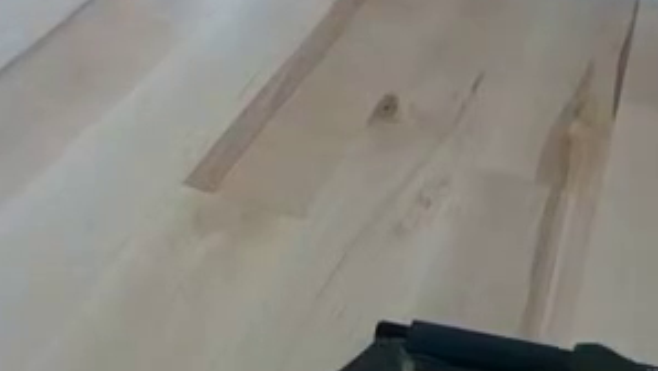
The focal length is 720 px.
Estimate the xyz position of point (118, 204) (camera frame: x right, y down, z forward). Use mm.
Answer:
(-67, 7, 241)

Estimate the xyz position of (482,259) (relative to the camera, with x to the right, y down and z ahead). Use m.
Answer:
(0.048, 0.023, 0.220)

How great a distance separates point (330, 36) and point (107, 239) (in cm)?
13.9

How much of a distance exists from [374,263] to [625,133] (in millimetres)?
120

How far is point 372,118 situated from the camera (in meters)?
0.275

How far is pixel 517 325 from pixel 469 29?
16.7 centimetres

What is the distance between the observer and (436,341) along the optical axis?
18.8cm

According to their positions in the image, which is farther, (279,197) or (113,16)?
(113,16)

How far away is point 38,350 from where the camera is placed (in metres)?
0.199

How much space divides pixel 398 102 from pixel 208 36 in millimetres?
90

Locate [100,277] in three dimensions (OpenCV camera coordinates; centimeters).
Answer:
(-6.6, 2.7, 21.8)

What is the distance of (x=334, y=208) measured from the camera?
9.38 inches

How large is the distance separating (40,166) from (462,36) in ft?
0.587

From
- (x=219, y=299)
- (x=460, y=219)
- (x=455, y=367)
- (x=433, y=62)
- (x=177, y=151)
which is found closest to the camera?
(x=455, y=367)

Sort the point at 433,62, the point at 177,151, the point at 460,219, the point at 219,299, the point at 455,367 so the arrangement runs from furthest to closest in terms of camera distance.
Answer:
1. the point at 433,62
2. the point at 177,151
3. the point at 460,219
4. the point at 219,299
5. the point at 455,367

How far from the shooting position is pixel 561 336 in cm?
19.7

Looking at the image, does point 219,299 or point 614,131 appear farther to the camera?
point 614,131

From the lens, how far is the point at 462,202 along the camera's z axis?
9.43 inches

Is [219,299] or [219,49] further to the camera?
[219,49]

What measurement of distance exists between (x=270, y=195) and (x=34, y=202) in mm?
74

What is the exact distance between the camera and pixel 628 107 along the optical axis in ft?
0.918

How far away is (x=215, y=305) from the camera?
0.685 ft

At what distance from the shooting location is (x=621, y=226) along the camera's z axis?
230 mm
